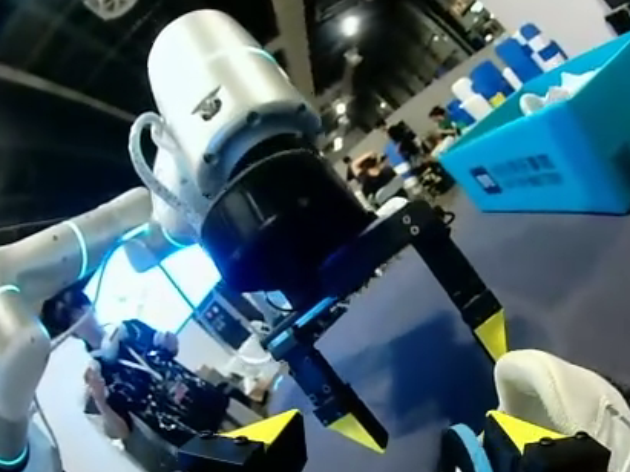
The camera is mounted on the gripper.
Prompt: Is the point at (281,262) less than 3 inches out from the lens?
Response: no

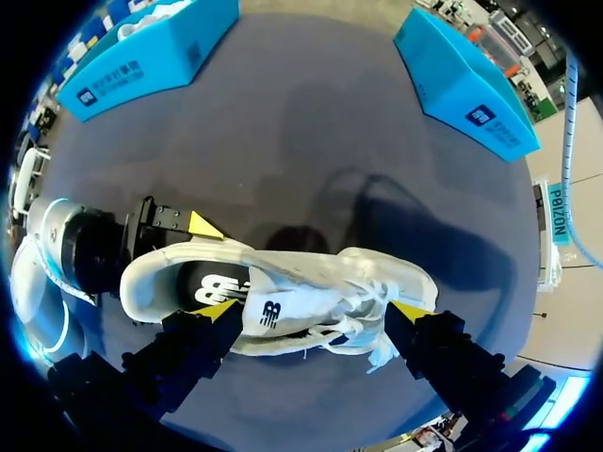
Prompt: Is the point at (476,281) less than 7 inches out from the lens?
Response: no

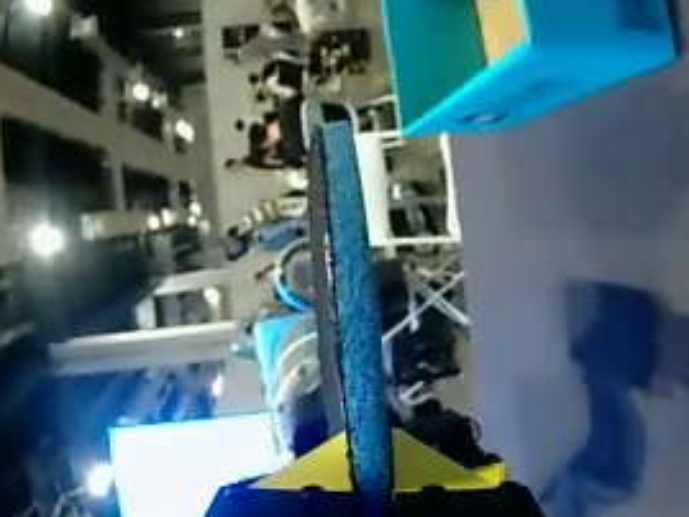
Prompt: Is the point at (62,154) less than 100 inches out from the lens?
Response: no

